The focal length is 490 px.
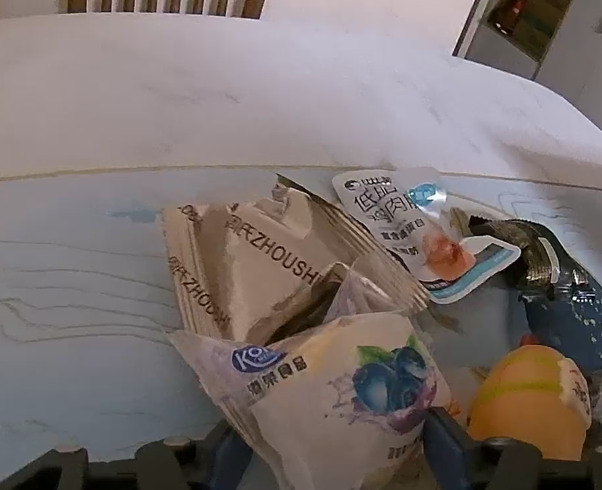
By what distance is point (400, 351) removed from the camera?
0.14 meters

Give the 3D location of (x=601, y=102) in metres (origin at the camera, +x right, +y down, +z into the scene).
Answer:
(1.477, -0.757, 2.061)

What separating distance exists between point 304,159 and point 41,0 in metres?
0.99

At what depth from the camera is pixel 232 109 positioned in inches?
13.83

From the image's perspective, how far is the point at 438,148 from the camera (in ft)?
1.26

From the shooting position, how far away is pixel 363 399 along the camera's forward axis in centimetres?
13.0

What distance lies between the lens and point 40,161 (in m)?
0.26

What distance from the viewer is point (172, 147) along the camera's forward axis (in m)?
0.30

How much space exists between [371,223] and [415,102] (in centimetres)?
22.0

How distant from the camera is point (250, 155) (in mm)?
309

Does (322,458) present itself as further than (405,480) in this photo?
No

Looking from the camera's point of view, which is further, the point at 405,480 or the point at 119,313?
the point at 119,313

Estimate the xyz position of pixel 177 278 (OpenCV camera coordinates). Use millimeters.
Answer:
(-51, 13, 199)

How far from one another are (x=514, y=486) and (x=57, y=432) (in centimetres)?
15.2

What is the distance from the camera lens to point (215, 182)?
11.07 inches

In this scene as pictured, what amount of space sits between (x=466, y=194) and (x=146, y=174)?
0.723 feet

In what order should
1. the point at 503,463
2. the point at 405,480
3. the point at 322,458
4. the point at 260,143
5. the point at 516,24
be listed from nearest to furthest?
the point at 503,463
the point at 322,458
the point at 405,480
the point at 260,143
the point at 516,24

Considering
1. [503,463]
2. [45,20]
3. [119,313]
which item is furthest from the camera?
[45,20]

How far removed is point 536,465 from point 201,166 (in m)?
0.25

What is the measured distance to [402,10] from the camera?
3.998 feet

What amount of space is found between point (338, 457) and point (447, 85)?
1.578ft

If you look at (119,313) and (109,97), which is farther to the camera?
(109,97)

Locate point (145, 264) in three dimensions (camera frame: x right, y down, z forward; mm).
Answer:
(-73, 8, 223)
